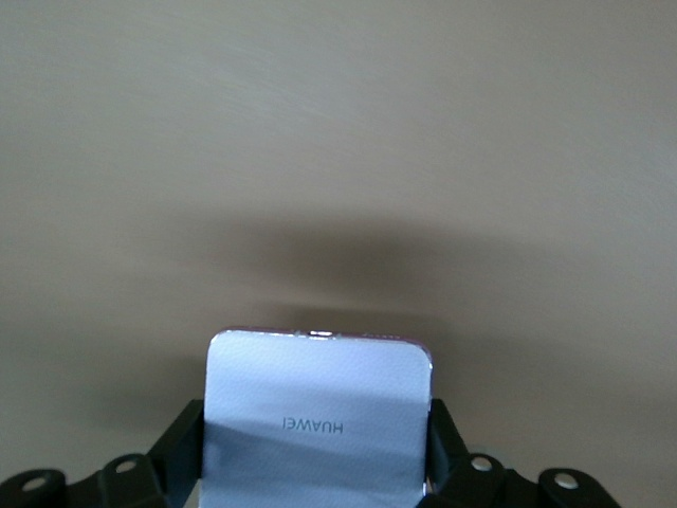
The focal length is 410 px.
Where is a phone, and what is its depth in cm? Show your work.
Location: (315, 415)
Edge pixels: (204, 417), (426, 426)
Apparent size = √((426 - 204)² + (426 - 417)²) = 222 px
Real size ≈ 7.1 cm
Depth = focal length · real size / apparent size = 410 · 7.1 / 222 = 13.1 cm
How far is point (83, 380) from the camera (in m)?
0.22
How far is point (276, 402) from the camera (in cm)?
13.0
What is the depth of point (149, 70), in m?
0.19
